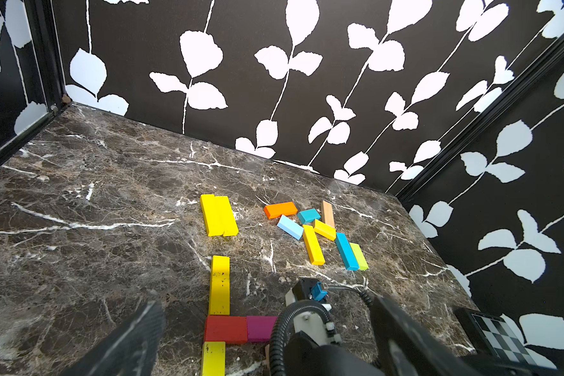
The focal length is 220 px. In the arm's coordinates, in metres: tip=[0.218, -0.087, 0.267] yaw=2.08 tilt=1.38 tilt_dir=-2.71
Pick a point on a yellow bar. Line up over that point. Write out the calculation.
Yellow bar: pixel (221, 281)
Going straight down, the gripper lands: below the image
Gap right in the image ≈ 0.027 m
Gap up in the image ≈ 0.138 m
Image right, in the arm's axes = (cos(yaw), sin(yaw)) = (cos(2.08), sin(2.08)) = (-0.487, 0.873)
Image up, in the arm's axes = (-sin(yaw), cos(yaw)) = (-0.873, -0.487)
Move = gap right × image right + gap up × image up = 0.027 × (-0.487, 0.873) + 0.138 × (-0.873, -0.487) = (-0.134, -0.044) m
Goal = tip + move = (0.218, -0.087) + (-0.134, -0.044) = (0.084, -0.131) m
Length of the move = √((-0.134)² + (-0.044)²) = 0.141 m
Lined up before the move (within 0.02 m)? 0.141 ≥ 0.02, so no
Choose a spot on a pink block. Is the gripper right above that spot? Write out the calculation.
Pink block: pixel (259, 323)
Going straight down, the gripper lands: below the image
Gap right in the image ≈ 0.095 m
Gap up in the image ≈ 0.091 m
Image right, in the arm's axes = (cos(yaw), sin(yaw)) = (cos(2.08), sin(2.08)) = (-0.487, 0.873)
Image up, in the arm's axes = (-sin(yaw), cos(yaw)) = (-0.873, -0.487)
Move = gap right × image right + gap up × image up = 0.095 × (-0.487, 0.873) + 0.091 × (-0.873, -0.487) = (-0.126, 0.039) m
Goal = tip + move = (0.218, -0.087) + (-0.126, 0.039) = (0.092, -0.048) m
Length of the move = √((-0.126)² + 0.039²) = 0.132 m
Lined up (within 0.02 m)? 0.132 ≥ 0.02, so no
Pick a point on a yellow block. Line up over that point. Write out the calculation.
Yellow block: pixel (315, 253)
Going straight down, the gripper lands: below the image
Gap right in the image ≈ 0.224 m
Gap up in the image ≈ 0.241 m
Image right, in the arm's axes = (cos(yaw), sin(yaw)) = (cos(2.08), sin(2.08)) = (-0.487, 0.873)
Image up, in the arm's axes = (-sin(yaw), cos(yaw)) = (-0.873, -0.487)
Move = gap right × image right + gap up × image up = 0.224 × (-0.487, 0.873) + 0.241 × (-0.873, -0.487) = (-0.319, 0.078) m
Goal = tip + move = (0.218, -0.087) + (-0.319, 0.078) = (-0.101, -0.009) m
Length of the move = √((-0.319)² + 0.078²) = 0.328 m
Lined up before the move (within 0.02 m)? 0.328 ≥ 0.02, so no
